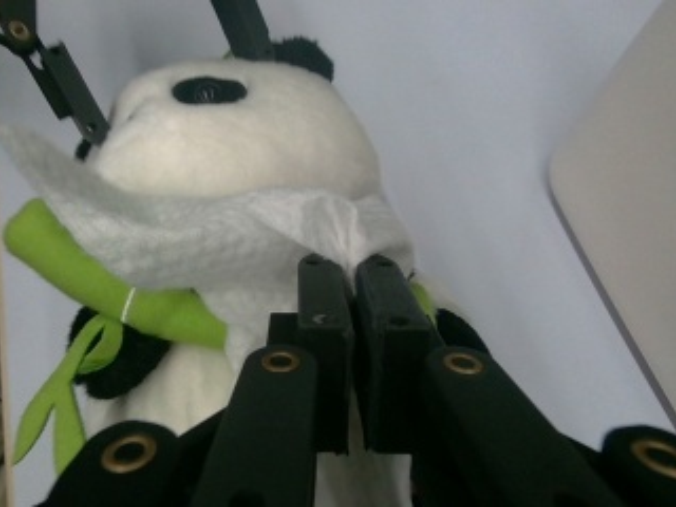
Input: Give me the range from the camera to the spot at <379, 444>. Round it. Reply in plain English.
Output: Roughly 8 centimetres.
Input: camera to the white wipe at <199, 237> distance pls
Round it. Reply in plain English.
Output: Roughly 11 centimetres.
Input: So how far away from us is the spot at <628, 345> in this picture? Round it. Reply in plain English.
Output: Somewhere near 25 centimetres.
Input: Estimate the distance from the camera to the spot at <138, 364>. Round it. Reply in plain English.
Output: The camera is 11 centimetres from the spot at <138, 364>.
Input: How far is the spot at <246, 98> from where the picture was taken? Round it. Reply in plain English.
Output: I'd estimate 16 centimetres.
